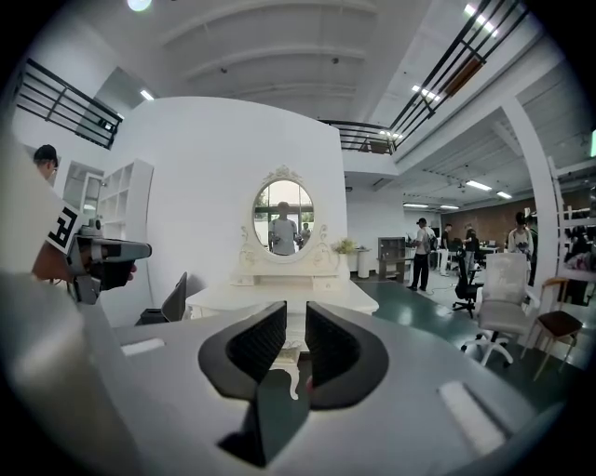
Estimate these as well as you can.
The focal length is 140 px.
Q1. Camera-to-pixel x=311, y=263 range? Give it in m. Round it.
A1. 0.99

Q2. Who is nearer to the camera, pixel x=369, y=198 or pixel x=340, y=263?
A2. pixel x=340, y=263

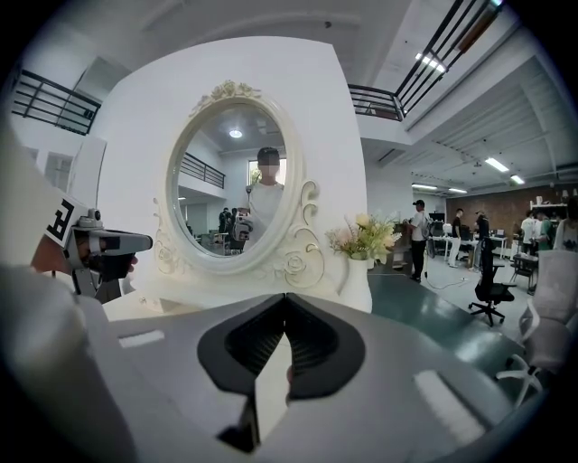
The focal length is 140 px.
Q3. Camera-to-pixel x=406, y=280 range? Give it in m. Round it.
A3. 2.05

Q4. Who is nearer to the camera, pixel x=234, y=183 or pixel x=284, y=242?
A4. pixel x=284, y=242

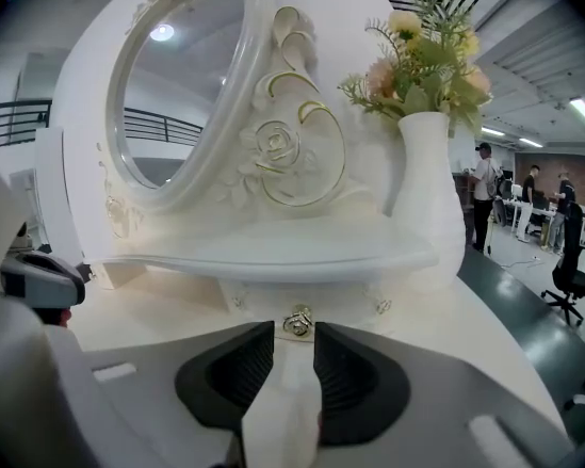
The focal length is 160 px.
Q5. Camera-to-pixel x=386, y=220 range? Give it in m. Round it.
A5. 0.18

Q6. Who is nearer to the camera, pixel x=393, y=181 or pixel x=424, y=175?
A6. pixel x=424, y=175

